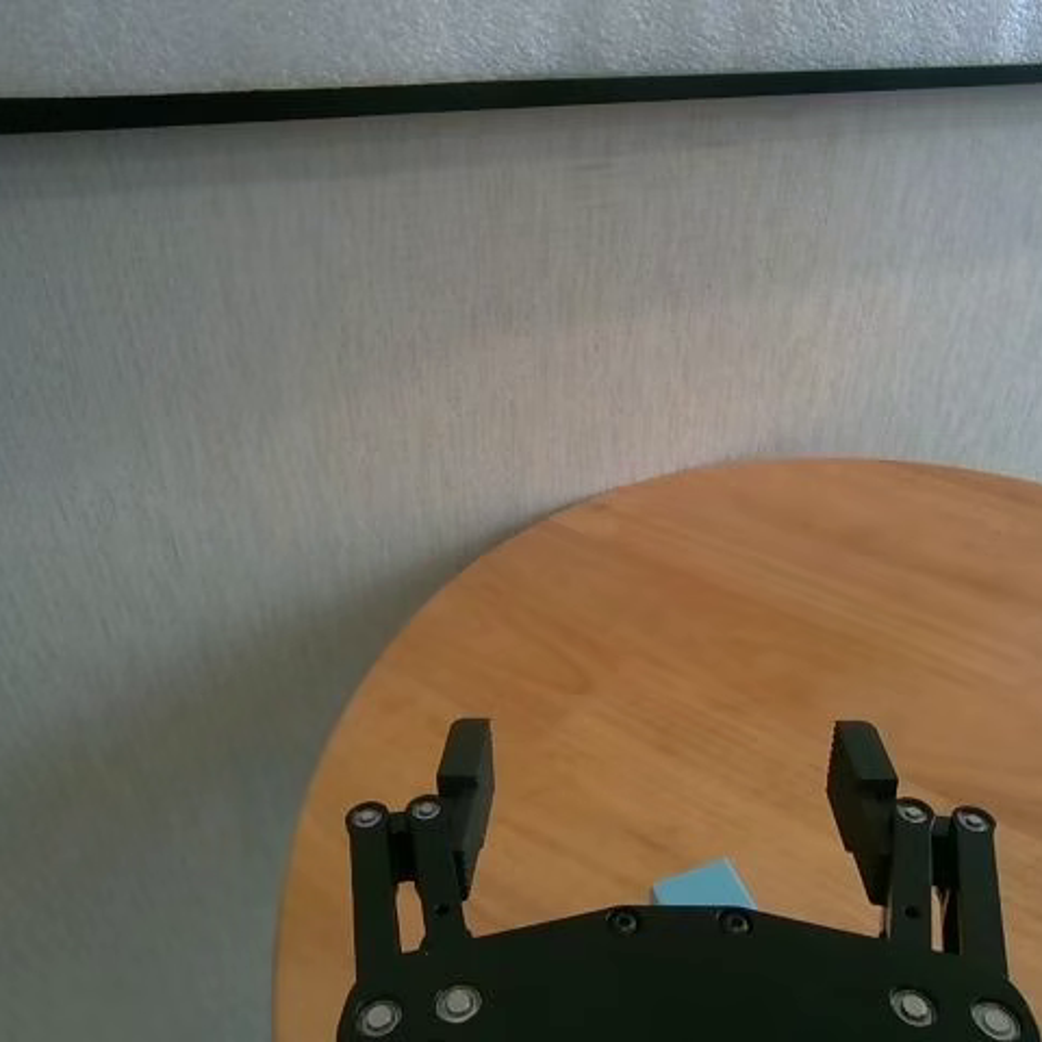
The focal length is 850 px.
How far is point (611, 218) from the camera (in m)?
0.468
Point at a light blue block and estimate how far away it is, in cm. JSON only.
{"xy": [713, 884], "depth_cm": 29.7}
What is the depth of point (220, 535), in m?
0.454
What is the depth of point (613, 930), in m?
0.110
